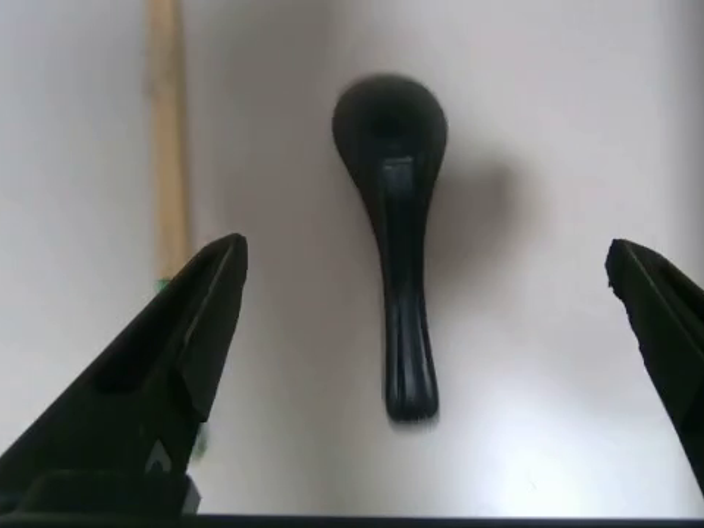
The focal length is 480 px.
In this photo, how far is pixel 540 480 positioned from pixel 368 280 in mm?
120

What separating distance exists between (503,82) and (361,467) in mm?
181

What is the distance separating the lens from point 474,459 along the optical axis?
0.697 feet

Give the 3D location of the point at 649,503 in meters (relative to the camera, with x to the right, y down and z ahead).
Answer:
(0.138, 0.112, 0.209)

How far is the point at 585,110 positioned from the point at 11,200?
0.800ft

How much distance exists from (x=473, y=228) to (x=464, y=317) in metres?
0.04

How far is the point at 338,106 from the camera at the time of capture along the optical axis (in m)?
0.21

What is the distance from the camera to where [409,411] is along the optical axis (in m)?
0.21

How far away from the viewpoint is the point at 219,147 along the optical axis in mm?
223

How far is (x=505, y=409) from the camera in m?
0.21

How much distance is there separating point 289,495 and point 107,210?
0.493ft

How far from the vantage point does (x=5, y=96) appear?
0.646ft

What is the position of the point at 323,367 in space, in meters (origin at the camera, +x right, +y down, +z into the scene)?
(-0.012, 0.047, 0.221)

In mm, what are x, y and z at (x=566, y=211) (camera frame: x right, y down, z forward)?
(96, -23, 205)

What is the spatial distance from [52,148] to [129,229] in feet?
0.14

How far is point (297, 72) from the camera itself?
0.21 meters

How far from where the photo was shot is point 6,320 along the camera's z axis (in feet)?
0.74

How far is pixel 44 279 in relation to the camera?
0.22 metres
